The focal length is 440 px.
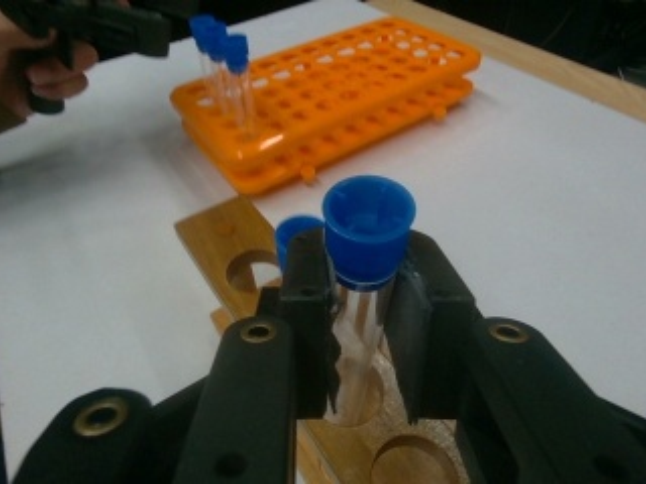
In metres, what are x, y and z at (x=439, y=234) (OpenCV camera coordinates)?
(0.078, -0.005, 0.296)

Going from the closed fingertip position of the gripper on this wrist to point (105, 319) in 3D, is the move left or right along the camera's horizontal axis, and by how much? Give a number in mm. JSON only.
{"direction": "left", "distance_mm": 138}

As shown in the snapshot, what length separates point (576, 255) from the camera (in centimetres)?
27.8

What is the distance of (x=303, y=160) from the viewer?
32.8 centimetres

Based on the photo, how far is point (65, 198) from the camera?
1.131ft

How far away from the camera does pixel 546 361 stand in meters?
0.07

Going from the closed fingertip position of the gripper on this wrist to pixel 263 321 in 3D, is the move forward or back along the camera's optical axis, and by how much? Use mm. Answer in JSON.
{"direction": "back", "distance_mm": 39}

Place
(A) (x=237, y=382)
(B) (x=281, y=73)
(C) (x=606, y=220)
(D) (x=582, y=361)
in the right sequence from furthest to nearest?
(B) (x=281, y=73)
(C) (x=606, y=220)
(D) (x=582, y=361)
(A) (x=237, y=382)

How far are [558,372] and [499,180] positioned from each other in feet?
0.96

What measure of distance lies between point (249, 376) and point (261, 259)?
0.12m

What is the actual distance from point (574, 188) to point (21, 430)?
0.38m

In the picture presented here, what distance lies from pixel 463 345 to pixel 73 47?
1.015 ft

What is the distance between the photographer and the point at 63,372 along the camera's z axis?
239 millimetres

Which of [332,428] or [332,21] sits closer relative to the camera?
[332,428]

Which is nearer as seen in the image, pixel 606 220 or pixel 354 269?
pixel 354 269

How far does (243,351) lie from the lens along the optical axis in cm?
6.6

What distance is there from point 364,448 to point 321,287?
66 mm

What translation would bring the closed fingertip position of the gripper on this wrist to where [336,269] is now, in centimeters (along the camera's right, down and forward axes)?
(-0.4, -0.1, -3.1)

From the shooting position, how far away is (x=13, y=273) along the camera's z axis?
11.50 inches

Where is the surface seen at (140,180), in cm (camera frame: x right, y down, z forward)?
(-14.9, -5.0, 35.4)

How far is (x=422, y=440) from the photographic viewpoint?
0.12 meters

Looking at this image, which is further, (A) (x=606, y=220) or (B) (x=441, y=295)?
(A) (x=606, y=220)

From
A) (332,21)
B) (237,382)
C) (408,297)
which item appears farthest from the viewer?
(332,21)

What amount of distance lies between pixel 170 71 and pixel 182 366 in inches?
14.82

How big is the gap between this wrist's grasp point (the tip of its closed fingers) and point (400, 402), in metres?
0.04

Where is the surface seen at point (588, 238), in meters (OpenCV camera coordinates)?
(0.172, -0.002, 0.286)

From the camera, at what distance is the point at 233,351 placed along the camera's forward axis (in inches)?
2.61
